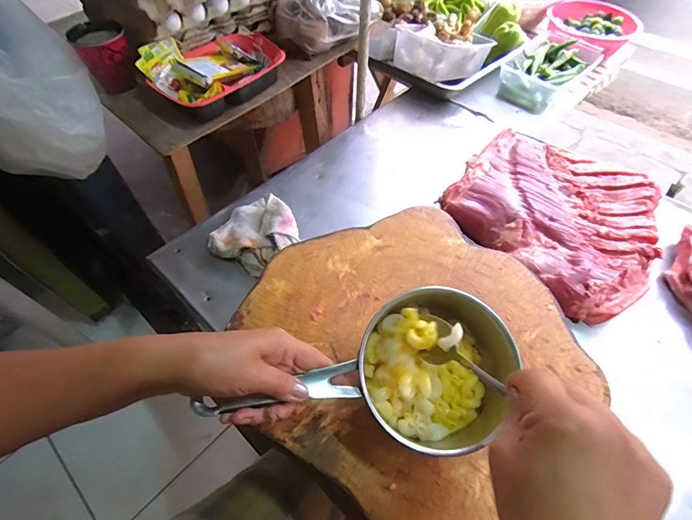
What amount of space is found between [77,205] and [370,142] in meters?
0.856

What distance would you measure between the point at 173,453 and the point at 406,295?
982 millimetres

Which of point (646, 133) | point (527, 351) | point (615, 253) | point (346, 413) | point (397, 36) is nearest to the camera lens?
point (346, 413)

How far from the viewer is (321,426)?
0.389 m

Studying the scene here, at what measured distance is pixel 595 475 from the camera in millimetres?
184

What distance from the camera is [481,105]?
895 millimetres

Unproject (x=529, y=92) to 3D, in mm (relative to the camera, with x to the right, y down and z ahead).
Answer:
(425, -389, 876)

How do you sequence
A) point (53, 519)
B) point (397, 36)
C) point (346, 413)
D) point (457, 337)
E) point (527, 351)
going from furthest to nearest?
point (53, 519) > point (397, 36) > point (527, 351) > point (346, 413) > point (457, 337)

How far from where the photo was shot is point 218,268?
2.021 feet

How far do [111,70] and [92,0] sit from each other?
234 millimetres

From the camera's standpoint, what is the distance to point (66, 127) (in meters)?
0.570

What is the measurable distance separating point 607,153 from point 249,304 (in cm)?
213.9

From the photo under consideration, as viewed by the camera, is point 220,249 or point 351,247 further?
point 220,249

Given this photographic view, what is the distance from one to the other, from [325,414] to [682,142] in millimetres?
2756

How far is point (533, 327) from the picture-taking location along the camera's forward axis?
0.466 meters

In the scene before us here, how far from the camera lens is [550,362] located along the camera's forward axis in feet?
1.434

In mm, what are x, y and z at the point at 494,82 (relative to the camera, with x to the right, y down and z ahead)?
(363, -432, 920)

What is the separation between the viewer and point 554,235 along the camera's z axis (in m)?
0.606

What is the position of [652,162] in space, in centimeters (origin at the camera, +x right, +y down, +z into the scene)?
(153.6, -48.5, 189.1)

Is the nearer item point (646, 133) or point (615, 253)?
point (615, 253)

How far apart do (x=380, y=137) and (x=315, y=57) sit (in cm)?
20.7

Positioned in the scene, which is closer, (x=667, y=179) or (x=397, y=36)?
(x=397, y=36)

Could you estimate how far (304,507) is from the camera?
1.569 feet
